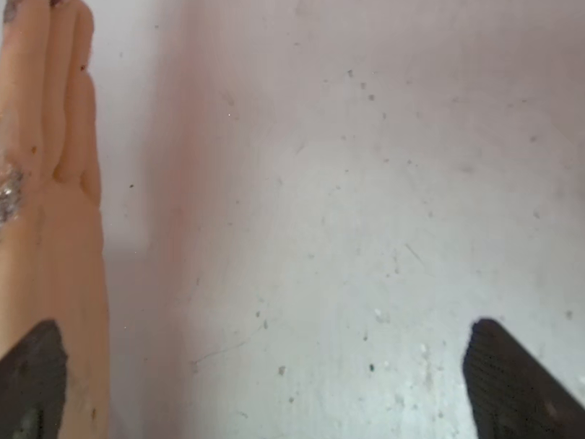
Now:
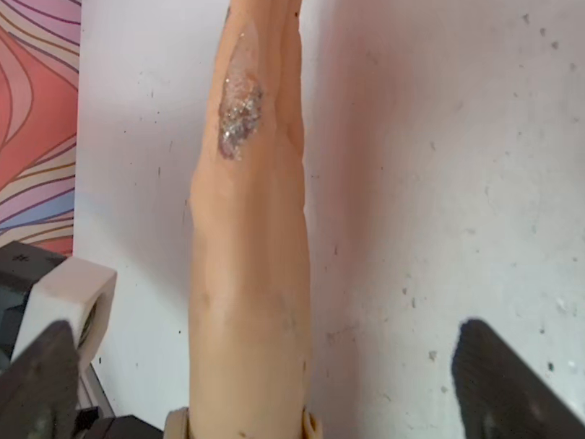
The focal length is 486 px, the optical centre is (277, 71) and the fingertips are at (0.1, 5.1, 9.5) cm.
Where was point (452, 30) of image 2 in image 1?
[295, 79]
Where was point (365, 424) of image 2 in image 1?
out of view
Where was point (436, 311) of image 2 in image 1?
[284, 330]
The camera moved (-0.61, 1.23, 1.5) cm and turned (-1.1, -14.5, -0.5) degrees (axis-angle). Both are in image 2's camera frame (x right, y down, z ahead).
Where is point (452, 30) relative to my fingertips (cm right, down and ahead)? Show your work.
Same point in image 1: (295, 79)
Lens distortion: small, but non-square pixels can throw off triangulation
Estimated depth ≈ 16.4 cm
Right of the camera = (x − centre x) × depth ÷ focal length = (452 − 277) × 16.4 ÷ 486 = 5.9 cm
Down from the camera = (y − centre y) × depth ÷ focal length = (30 − 71) × 16.4 ÷ 486 = -1.4 cm
From the fingertips = (right, down, depth) − fingertips = (5.9, -1.4, 16.4) − (0.1, 5.1, 9.5) = (5.8, -6.5, 6.9) cm
Between the fingers? no
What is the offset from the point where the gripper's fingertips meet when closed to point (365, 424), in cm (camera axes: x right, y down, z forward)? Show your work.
Same point in image 1: out of view, so can't triangulate
Estimated depth ≈ 19.2 cm
Right of the camera ≈ 3.5 cm
Down from the camera ≈ 13.0 cm
From the fingertips = (right, down, depth) − fingertips = (3.5, 13.0, 19.2) − (0.1, 5.1, 9.5) = (3.4, 7.9, 9.7) cm
Between the fingers? no
